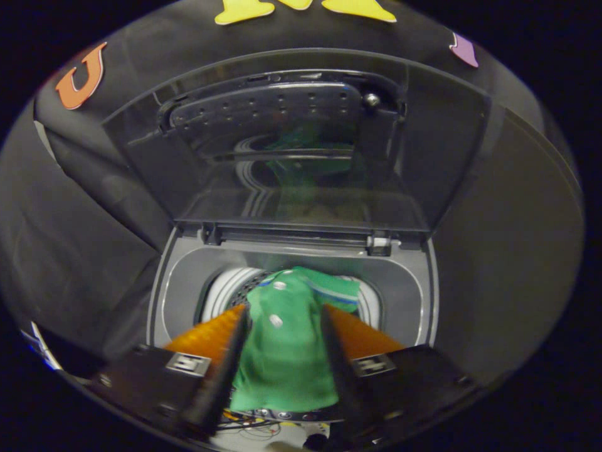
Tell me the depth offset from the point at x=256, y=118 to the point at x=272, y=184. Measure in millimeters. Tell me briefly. About 60 mm.
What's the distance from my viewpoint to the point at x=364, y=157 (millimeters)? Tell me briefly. I'd estimate 157 mm.
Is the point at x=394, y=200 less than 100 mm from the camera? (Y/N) N
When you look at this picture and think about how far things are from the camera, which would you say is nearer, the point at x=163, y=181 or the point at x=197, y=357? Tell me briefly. The point at x=197, y=357 is nearer.
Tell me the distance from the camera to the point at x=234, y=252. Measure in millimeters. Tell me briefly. It's 226 mm away.
